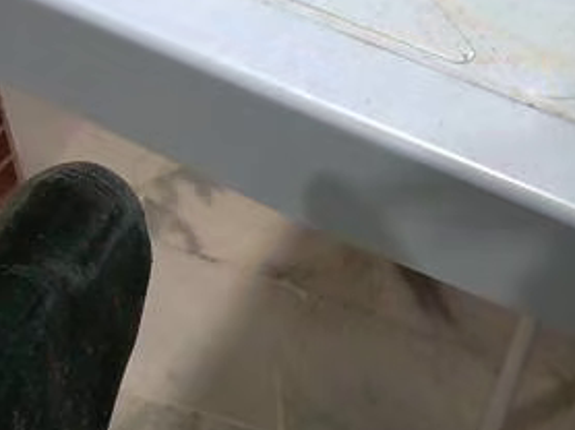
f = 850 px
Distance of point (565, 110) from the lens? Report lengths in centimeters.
roughly 19.8 centimeters
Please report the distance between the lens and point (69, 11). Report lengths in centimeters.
roughly 21.1 centimeters
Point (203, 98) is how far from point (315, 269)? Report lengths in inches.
roughly 31.8 inches
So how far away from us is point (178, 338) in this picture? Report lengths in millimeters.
roughly 948 millimeters
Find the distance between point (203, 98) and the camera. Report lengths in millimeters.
roughly 205 millimeters
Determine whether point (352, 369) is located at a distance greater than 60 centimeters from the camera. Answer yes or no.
yes
